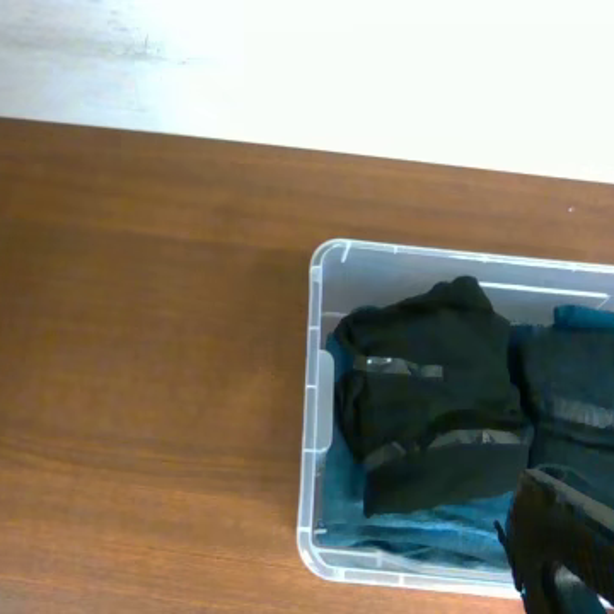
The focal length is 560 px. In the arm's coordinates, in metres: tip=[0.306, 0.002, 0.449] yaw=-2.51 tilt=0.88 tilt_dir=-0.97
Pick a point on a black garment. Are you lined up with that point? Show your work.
Black garment: pixel (432, 418)
Spot straight below the gripper: (228, 547)
Offset right in the picture ≈ 0.162 m
Offset up in the picture ≈ 0.095 m
Picture right, in the arm's axes = (cos(yaw), sin(yaw)) = (cos(-2.51), sin(-2.51)) = (-0.807, -0.590)
Picture up, in the arm's axes = (-sin(yaw), cos(yaw)) = (0.590, -0.807)
Move = offset right * picture right + offset up * picture up = 0.162 * (-0.807, -0.590) + 0.095 * (0.590, -0.807) = (-0.075, -0.172) m
Goal = tip + move = (0.306, 0.002) + (-0.075, -0.172) = (0.231, -0.170) m
Length of the move = sqrt((-0.075)^2 + (-0.172)^2) = 0.188 m
Lined up (within 0.02 m)? 0.188 >= 0.02, so no
